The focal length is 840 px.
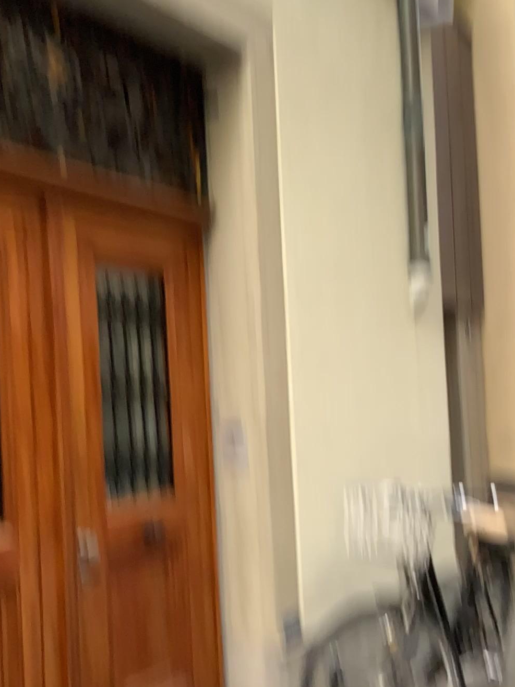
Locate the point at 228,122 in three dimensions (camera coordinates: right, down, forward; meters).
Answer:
(-0.11, -0.87, 3.34)

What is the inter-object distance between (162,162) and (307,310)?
2.81ft

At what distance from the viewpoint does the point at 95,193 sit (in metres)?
2.90

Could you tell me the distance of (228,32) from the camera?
3266 millimetres

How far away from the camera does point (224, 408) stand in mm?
3300

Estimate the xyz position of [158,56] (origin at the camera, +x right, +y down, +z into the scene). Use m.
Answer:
(-0.40, -1.14, 3.39)

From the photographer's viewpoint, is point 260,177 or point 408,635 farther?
point 408,635

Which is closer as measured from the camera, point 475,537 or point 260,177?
point 260,177

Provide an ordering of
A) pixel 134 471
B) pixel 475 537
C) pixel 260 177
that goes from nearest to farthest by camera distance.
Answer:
pixel 134 471 < pixel 260 177 < pixel 475 537

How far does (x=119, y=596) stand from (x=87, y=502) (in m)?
0.44

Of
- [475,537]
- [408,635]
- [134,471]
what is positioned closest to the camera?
[134,471]

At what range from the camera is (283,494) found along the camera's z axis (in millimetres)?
3358

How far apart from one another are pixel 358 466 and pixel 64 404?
1.68 m

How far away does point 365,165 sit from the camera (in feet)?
13.6

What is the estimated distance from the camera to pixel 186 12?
3059 millimetres

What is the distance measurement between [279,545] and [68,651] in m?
0.99

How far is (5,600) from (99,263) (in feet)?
3.86

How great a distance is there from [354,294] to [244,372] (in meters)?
0.89

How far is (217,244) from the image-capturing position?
3.32 meters

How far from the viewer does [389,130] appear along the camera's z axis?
4.42 metres

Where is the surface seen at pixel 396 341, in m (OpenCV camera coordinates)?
(0.72, -0.01, 4.36)

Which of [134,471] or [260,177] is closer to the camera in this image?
[134,471]

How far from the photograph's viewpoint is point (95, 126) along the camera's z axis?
291 cm
